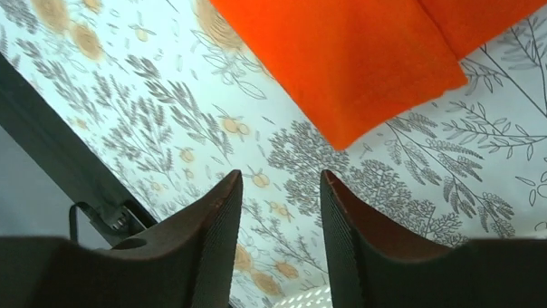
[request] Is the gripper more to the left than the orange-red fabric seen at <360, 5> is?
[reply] Yes.
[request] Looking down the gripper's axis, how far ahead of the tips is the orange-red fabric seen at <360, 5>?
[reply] 2.8 inches.
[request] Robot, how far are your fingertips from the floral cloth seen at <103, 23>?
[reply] 7.9 inches.
